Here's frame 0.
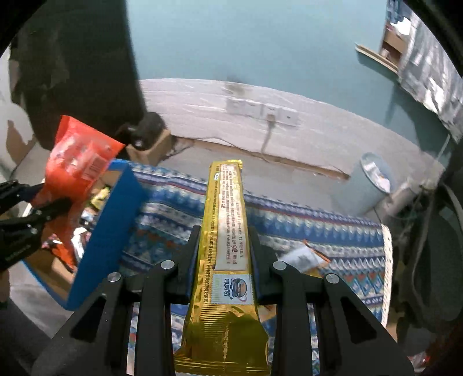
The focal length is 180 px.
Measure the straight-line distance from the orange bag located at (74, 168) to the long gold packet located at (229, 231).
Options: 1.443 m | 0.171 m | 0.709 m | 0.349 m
0.171 m
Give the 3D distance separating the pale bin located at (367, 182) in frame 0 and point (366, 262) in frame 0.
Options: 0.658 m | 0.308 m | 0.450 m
0.450 m
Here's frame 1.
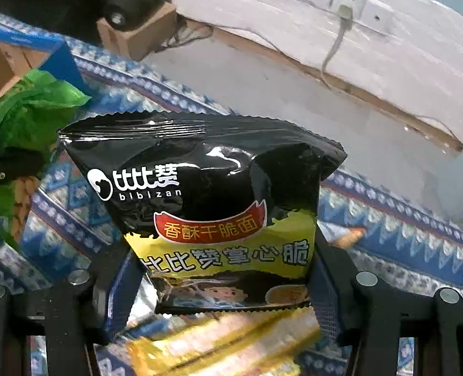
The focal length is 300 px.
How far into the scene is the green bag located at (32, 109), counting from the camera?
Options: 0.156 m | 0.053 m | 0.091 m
0.156 m
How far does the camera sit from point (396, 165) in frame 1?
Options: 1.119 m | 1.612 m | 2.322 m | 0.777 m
0.777 m
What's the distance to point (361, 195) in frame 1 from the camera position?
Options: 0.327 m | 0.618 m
0.327 m
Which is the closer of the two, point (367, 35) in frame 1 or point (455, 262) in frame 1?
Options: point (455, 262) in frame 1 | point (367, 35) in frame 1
point (455, 262) in frame 1
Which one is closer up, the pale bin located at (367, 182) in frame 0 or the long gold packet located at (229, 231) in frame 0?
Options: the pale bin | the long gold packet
the long gold packet
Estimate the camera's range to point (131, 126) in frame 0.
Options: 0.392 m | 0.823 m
0.823 m
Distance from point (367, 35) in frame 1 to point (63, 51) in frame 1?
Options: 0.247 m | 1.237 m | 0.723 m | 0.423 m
0.723 m
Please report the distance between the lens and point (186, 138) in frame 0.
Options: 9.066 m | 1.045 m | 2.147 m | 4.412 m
1.045 m
